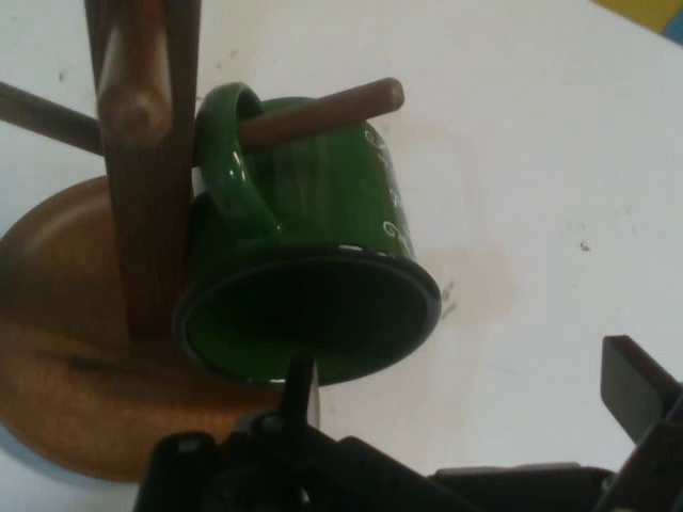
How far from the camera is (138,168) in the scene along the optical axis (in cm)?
17.9

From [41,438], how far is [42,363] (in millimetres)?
31

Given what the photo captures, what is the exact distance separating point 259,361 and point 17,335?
4.35 inches

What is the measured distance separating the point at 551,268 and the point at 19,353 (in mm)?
281

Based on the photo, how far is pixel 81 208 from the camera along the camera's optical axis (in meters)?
0.305

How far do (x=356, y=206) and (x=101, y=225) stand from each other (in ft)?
0.511

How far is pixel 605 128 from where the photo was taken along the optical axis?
0.446m

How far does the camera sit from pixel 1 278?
28.2 centimetres

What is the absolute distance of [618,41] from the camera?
493mm

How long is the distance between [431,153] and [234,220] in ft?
0.770

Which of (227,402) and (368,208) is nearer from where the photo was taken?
(368,208)

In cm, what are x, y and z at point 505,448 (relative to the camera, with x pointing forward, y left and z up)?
(32.1, -8.0, -9.6)

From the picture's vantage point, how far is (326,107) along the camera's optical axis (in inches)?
7.01

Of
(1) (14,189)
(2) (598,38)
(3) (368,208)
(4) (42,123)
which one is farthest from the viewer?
(2) (598,38)

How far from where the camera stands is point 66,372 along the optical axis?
10.84 inches

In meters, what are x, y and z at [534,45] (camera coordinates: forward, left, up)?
(0.468, -0.138, 0.151)

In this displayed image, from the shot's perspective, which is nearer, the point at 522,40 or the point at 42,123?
the point at 42,123

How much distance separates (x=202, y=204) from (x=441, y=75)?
269 millimetres

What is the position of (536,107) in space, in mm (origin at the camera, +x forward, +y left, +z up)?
(440, -131, 100)

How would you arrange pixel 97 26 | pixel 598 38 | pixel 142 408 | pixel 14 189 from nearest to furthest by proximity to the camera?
pixel 97 26 → pixel 142 408 → pixel 14 189 → pixel 598 38

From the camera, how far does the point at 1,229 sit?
31.2 cm

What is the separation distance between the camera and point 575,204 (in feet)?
1.337
